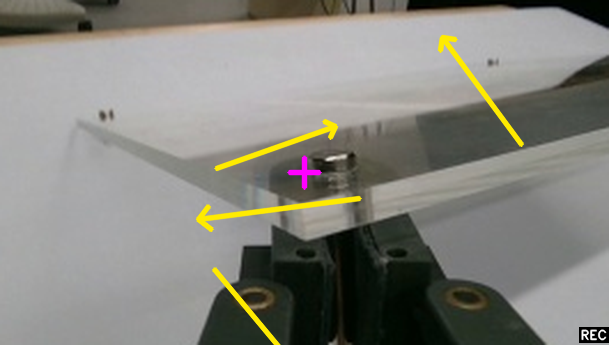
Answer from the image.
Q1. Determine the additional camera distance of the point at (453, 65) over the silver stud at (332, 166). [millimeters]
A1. 331 millimeters

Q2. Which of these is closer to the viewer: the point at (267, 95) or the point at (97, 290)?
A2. the point at (97, 290)

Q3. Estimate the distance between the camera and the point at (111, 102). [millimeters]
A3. 298 millimeters

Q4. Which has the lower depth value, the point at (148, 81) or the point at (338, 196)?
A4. the point at (338, 196)

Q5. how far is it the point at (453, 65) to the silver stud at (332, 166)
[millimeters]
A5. 363 millimeters

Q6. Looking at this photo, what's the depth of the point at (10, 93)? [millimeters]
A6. 291 millimeters

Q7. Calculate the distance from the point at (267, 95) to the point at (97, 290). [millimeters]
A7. 185 millimeters

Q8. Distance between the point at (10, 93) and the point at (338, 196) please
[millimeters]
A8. 280 millimeters

